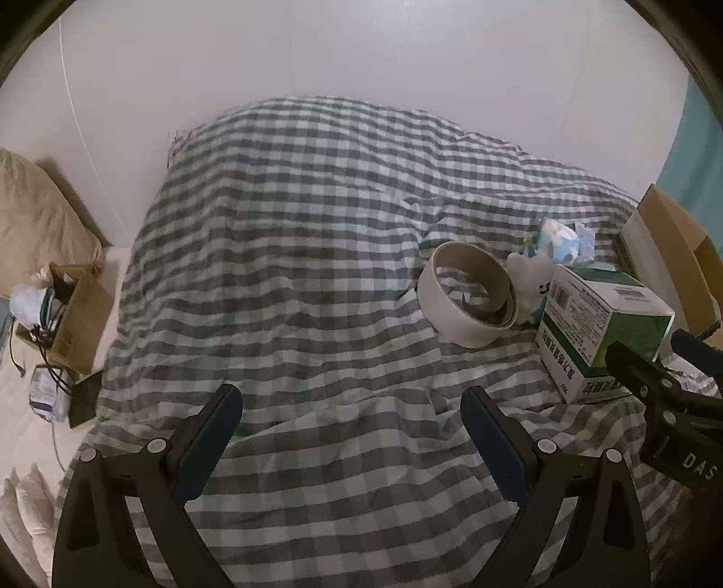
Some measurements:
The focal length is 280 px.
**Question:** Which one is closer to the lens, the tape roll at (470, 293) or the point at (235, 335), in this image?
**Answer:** I'd say the point at (235, 335).

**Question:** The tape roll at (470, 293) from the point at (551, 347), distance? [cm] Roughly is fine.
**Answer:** Somewhere around 10 cm.

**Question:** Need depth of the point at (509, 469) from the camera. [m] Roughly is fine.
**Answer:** 0.07 m.

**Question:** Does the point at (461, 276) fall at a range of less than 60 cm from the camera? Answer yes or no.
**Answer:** yes

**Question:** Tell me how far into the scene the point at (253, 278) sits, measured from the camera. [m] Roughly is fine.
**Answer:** Maybe 0.20 m.

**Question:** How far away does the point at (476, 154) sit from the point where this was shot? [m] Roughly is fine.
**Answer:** Maybe 0.28 m.

